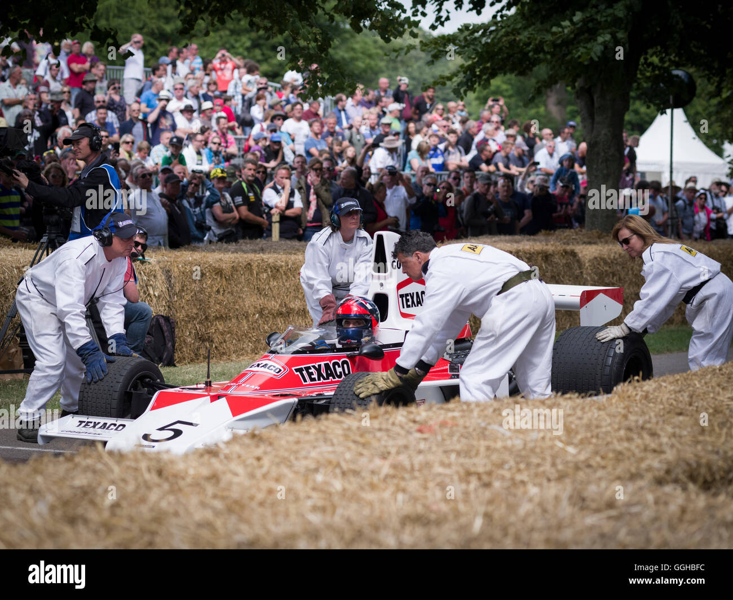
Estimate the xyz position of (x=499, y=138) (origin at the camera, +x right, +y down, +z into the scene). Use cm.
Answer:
(316, -382, 2081)

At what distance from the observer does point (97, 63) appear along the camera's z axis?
17.0m

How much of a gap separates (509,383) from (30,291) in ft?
13.2

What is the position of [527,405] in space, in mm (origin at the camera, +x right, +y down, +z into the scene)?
(761, 498, 4152)

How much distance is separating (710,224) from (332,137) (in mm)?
9911

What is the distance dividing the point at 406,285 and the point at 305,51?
495 cm

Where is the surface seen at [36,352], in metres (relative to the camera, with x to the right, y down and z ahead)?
(-2.48, 0.40, 6.62)

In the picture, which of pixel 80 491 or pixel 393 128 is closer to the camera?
pixel 80 491

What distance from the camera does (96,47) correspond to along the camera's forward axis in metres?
29.5

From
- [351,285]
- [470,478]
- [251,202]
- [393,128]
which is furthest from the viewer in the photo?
[393,128]

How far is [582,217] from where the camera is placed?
63.2 ft

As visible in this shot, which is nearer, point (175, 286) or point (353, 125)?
point (175, 286)

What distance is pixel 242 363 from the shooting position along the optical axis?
1104 centimetres

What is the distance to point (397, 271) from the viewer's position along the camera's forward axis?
742 cm

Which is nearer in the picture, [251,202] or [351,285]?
[351,285]

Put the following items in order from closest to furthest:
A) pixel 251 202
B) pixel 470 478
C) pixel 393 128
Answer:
1. pixel 470 478
2. pixel 251 202
3. pixel 393 128

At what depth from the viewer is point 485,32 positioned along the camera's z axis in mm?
15805

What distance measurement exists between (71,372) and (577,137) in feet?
132

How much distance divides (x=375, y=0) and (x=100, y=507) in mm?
8781

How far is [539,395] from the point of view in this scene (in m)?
5.99

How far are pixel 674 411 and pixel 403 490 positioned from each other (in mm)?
1755

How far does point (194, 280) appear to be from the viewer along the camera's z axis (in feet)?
35.3

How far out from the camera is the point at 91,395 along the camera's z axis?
6309 millimetres
